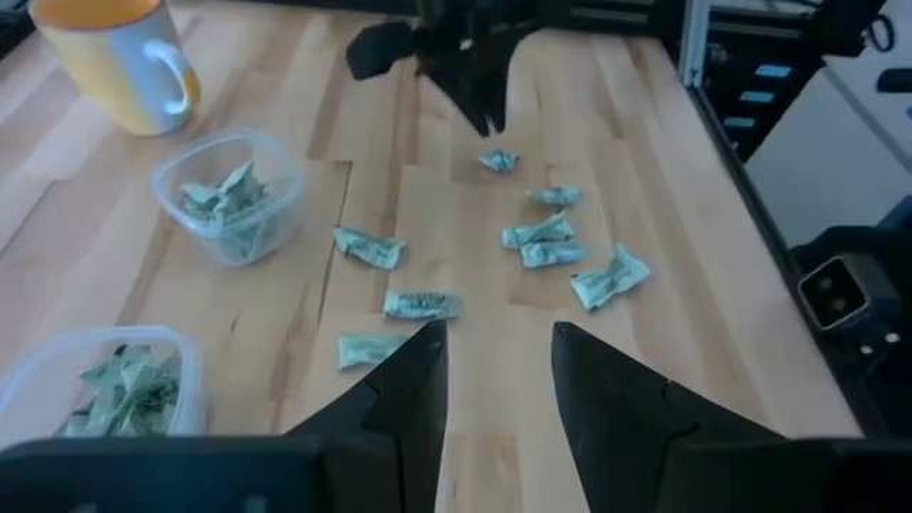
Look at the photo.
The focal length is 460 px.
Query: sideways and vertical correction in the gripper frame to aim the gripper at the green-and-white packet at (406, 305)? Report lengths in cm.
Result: In the gripper's frame, pointing the fingers straight at the green-and-white packet at (406, 305) calls for a shift of 4.7 centimetres to the left and 8.0 centimetres down.
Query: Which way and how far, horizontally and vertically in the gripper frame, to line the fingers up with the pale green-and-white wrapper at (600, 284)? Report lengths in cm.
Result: Shift 9.3 centimetres to the right and 7.8 centimetres down.
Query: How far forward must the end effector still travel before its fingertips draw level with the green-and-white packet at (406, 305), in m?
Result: About 0.187 metres along the axis.
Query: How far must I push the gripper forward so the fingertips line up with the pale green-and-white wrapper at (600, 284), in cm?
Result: 22.0 centimetres in the pointing direction.
